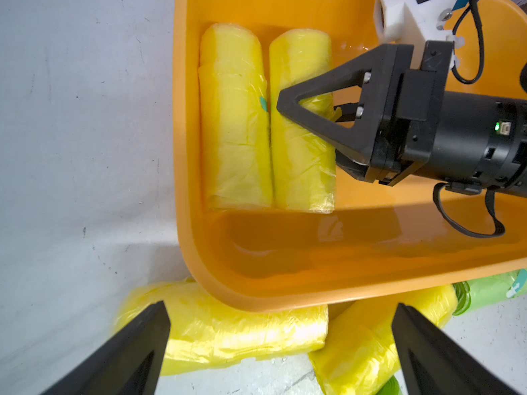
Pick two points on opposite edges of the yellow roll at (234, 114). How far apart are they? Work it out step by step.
Actual size ≈ 13.2 cm
Edges: (230, 24), (239, 208)
Size in the image = √((239 − 230)² + (208 − 24)²) = 184 px
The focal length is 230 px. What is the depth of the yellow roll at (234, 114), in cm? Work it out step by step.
Distance from the camera = focal length × actual size ÷ size in the image = 230 × 13.2 ÷ 184 = 16.5 cm
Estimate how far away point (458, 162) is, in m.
0.138
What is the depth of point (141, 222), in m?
0.185
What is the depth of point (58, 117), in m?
0.184
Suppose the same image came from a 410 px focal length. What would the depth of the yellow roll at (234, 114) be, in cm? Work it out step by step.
Distance from the camera = focal length × actual size ÷ size in the image = 410 × 13.2 ÷ 184 = 29.4 cm
